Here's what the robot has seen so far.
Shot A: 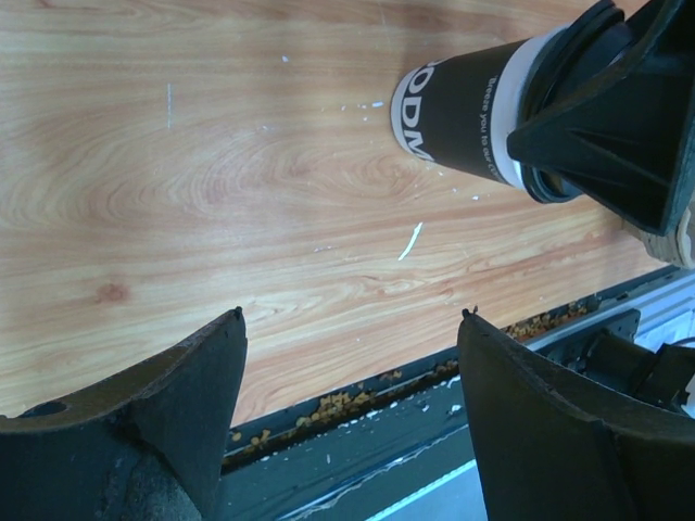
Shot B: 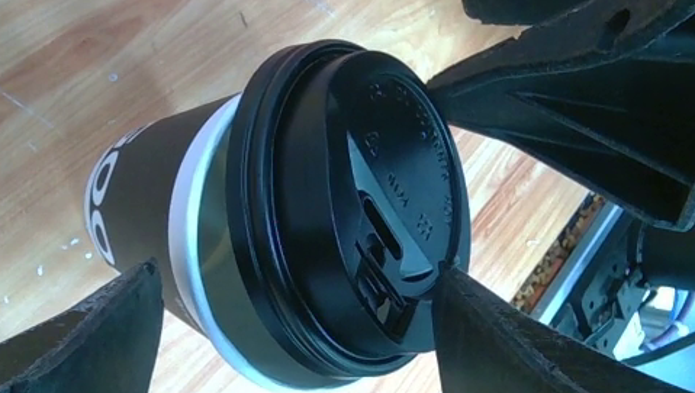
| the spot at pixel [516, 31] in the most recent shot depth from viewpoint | 39.8 centimeters |
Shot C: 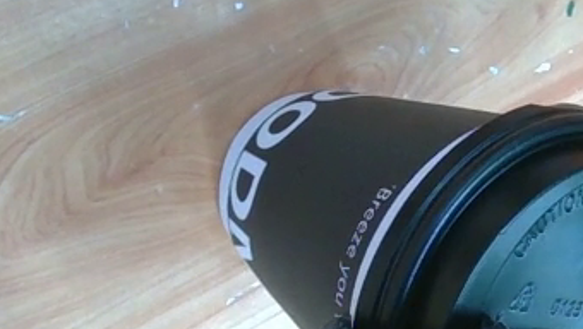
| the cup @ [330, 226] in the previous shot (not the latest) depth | 13.2 centimeters |
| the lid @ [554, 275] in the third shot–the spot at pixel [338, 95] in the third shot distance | 10.0 centimeters |
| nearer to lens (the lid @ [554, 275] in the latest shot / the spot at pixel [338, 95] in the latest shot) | The lid @ [554, 275] in the latest shot |
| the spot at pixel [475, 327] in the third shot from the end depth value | 12.8 centimeters |
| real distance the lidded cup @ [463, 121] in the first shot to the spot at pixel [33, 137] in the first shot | 20.9 centimeters |
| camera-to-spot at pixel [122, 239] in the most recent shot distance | 22.4 centimeters |
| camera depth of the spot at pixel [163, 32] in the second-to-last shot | 24.4 centimeters |
